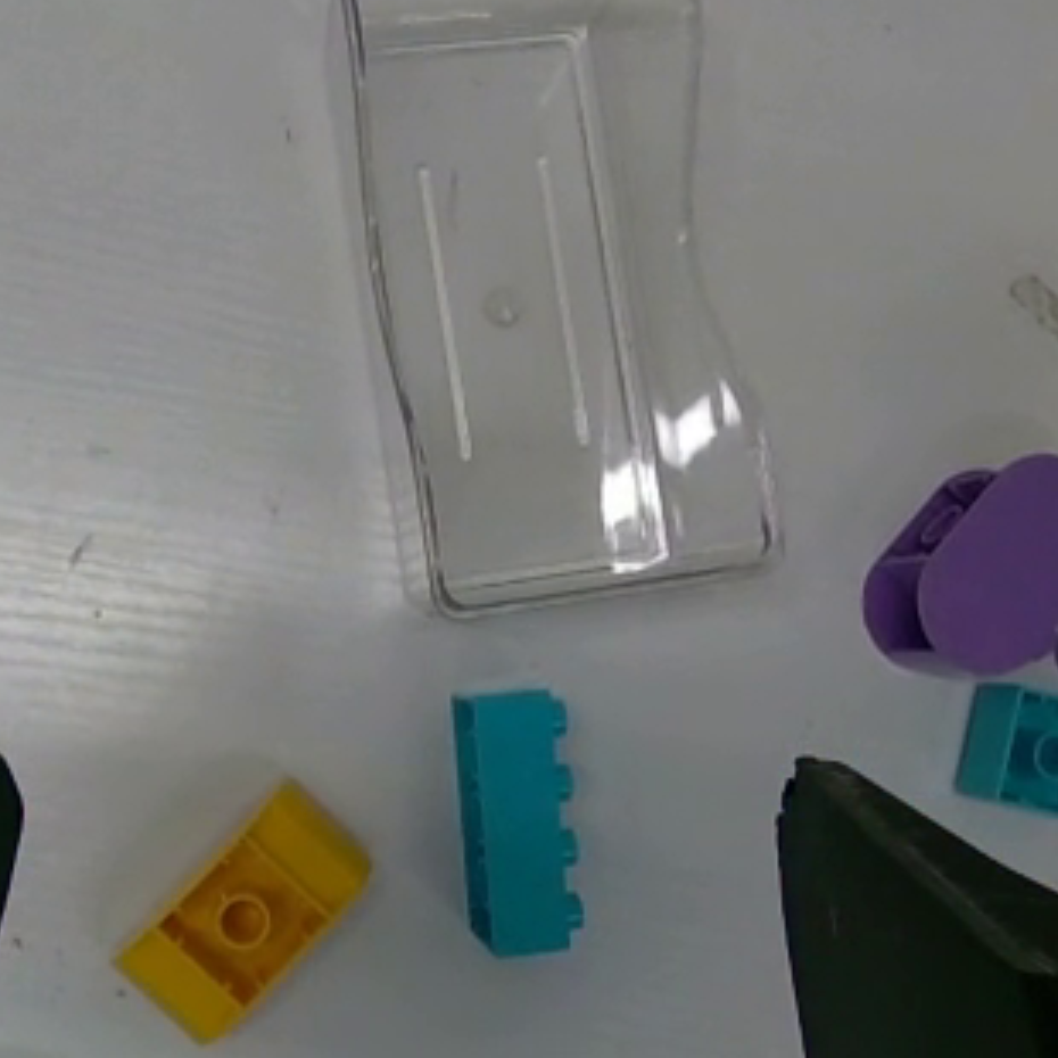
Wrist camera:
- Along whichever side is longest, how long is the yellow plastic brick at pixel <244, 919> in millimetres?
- 60 millimeters
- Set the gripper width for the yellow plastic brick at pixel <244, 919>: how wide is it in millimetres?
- 31 millimeters
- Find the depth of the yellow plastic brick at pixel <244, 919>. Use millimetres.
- 324 millimeters
